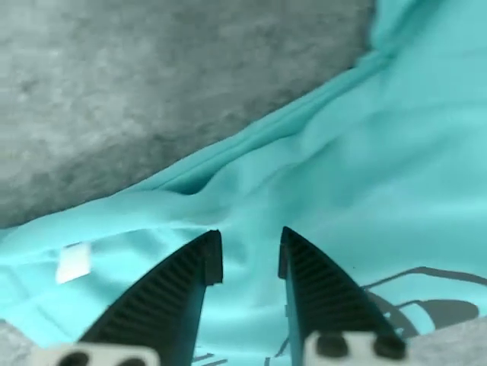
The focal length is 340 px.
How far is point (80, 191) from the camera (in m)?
0.15
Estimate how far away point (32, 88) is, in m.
0.12
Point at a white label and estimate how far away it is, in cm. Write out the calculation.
Pixel: (73, 261)
Opposite edges: (73, 245), (73, 279)
Apparent span = 279 − 245 = 34 px
Actual span ≈ 1.3 cm
Distance = focal length × actual span ÷ apparent span = 340 × 1.3 ÷ 34 = 13.0 cm
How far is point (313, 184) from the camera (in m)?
0.13
